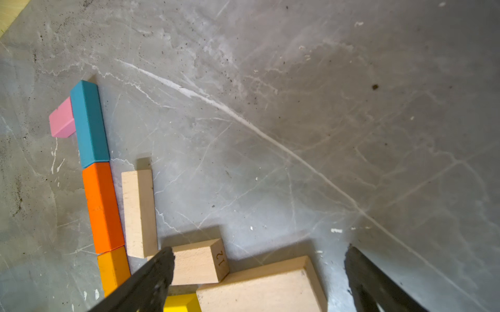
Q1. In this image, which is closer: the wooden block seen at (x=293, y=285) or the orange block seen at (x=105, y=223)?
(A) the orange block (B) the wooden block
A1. B

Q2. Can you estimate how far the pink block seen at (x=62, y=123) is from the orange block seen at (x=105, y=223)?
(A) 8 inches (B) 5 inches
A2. B

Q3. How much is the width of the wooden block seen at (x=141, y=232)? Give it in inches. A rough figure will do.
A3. 1 inch.

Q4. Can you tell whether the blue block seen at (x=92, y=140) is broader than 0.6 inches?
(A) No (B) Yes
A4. B

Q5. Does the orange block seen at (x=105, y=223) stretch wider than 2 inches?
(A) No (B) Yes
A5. A

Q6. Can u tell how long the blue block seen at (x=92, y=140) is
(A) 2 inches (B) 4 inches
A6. B

